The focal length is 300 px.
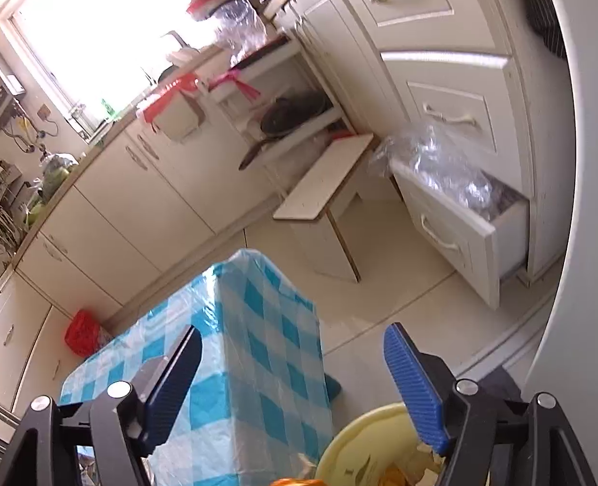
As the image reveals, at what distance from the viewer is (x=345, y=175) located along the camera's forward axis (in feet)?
2.532

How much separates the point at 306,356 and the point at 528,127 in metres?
0.533

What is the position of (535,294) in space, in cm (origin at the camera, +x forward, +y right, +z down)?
(51.5, 54.2, 11.0)

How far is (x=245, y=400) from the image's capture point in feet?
0.901

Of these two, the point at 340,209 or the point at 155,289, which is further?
the point at 155,289

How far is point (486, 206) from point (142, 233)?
1376 mm

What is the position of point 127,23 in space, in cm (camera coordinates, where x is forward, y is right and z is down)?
(116.9, -98.8, -130.4)

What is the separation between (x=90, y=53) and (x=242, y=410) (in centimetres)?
204.2

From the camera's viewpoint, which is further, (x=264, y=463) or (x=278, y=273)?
(x=278, y=273)

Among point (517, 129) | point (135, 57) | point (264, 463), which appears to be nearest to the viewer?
point (264, 463)

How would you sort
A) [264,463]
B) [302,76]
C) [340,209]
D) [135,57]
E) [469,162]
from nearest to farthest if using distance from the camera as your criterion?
[264,463] < [469,162] < [340,209] < [302,76] < [135,57]

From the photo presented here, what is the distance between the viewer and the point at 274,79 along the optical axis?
1.033m

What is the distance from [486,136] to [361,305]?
54.2cm

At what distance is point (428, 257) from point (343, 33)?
2.014 feet

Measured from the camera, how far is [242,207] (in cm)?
135.4

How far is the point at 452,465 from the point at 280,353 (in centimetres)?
44.3

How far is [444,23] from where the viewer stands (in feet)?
0.919

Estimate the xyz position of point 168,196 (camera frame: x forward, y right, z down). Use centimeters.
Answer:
(123.7, -58.4, -21.1)

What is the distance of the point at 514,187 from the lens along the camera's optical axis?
1.217 feet

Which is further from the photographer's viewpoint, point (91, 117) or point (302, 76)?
point (91, 117)

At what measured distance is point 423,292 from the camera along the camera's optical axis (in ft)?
2.307

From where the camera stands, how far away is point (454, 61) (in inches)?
12.61

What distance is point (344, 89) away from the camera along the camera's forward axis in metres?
0.843
